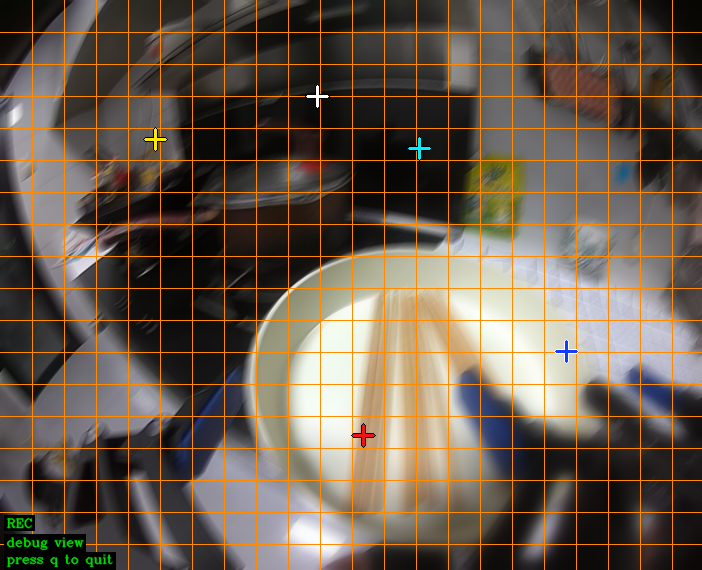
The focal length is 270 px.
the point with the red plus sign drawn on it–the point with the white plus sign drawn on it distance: 59.7 cm
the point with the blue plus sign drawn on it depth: 19.4 cm
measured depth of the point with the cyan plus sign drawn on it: 45.0 cm
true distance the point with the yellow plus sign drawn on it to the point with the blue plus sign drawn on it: 133.9 cm
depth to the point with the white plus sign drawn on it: 45.3 cm
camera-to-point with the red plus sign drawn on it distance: 19.0 cm
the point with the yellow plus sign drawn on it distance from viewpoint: 74.0 cm
